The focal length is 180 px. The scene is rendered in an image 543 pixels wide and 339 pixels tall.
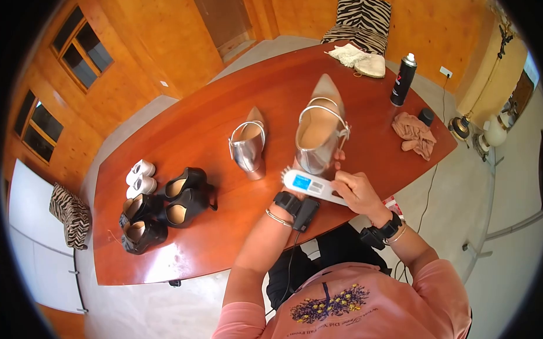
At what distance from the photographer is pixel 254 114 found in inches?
20.95

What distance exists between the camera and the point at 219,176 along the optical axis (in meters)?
0.487

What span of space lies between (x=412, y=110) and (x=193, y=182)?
699mm

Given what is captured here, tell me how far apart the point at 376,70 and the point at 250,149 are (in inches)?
22.60

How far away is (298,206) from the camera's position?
1.183 ft

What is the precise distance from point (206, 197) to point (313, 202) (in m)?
0.236

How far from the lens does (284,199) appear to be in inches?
14.05

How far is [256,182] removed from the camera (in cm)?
45.8

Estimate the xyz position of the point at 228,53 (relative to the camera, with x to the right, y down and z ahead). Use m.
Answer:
(-0.651, -1.728, 2.218)

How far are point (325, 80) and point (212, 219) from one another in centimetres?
44.1

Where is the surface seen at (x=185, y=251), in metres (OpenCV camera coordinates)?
(-0.239, 0.225, 0.420)

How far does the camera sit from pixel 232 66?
2209 mm

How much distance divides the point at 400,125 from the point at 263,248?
48.3 centimetres

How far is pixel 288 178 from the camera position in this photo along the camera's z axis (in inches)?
11.75

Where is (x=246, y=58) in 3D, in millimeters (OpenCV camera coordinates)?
(-381, -1649, 2284)

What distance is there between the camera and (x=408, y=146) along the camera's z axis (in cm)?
39.0

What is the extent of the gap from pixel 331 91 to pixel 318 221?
11.97 inches

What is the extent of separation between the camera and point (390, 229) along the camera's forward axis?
297 millimetres
